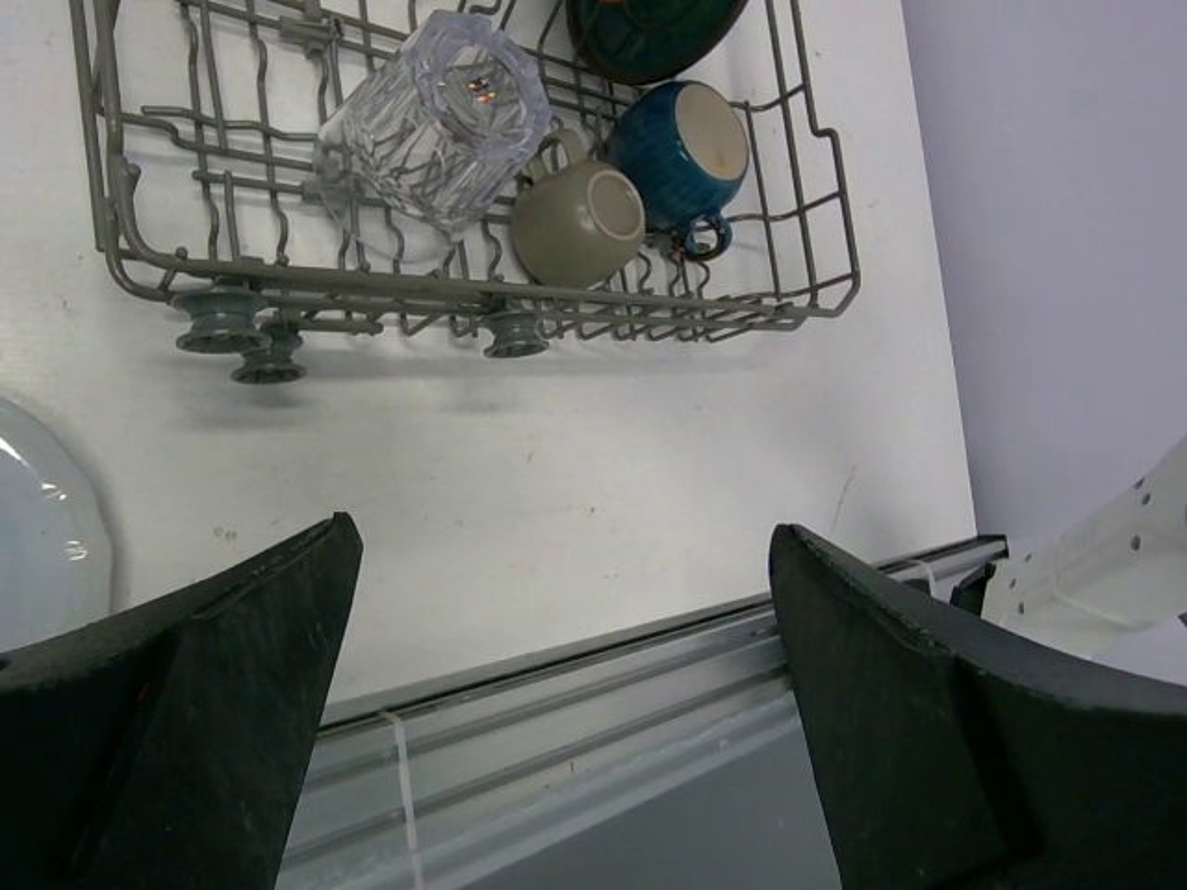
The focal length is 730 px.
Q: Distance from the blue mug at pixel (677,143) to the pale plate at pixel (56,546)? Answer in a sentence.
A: I'd say 36.4 cm.
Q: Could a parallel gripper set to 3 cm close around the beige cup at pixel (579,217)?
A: no
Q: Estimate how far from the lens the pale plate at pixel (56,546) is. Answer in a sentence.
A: It's about 27.7 cm away.
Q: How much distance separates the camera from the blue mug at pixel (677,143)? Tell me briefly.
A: Roughly 42.0 cm.
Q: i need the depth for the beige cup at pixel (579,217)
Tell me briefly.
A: Roughly 38.2 cm.
